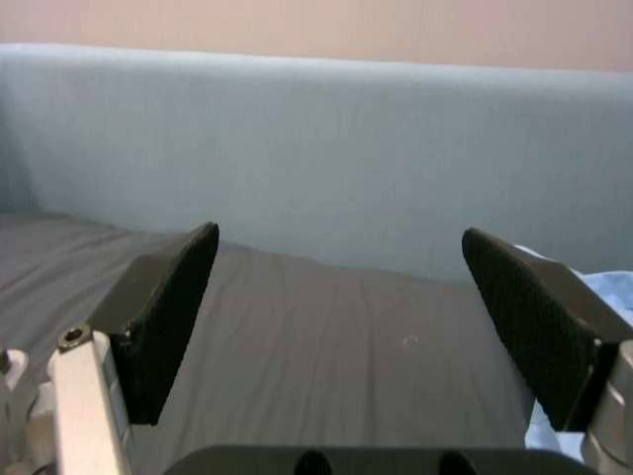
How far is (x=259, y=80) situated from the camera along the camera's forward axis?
0.773 metres

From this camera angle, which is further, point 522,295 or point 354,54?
point 354,54

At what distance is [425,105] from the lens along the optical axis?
2.347ft

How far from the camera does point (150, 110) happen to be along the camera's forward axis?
0.839m

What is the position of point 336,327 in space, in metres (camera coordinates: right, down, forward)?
(0.035, 0.105, 0.514)

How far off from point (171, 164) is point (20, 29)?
65.2 centimetres

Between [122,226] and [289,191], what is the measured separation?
0.517 m

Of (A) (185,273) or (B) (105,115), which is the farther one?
(B) (105,115)

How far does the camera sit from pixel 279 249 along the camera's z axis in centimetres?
84.6

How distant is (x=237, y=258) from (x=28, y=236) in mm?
505

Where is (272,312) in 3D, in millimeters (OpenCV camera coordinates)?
(-71, 92, 543)

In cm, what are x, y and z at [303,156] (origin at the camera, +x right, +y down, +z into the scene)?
(-2.8, -15.2, 78.7)

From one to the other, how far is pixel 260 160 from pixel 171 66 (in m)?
0.292

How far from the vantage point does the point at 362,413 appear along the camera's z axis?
0.385 metres

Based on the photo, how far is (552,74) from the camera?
0.689 m

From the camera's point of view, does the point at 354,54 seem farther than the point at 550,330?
Yes

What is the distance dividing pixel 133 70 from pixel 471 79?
2.726 feet

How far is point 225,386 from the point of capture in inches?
16.22

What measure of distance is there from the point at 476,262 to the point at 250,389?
349mm

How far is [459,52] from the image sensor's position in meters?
0.802

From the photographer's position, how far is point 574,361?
8.0 centimetres
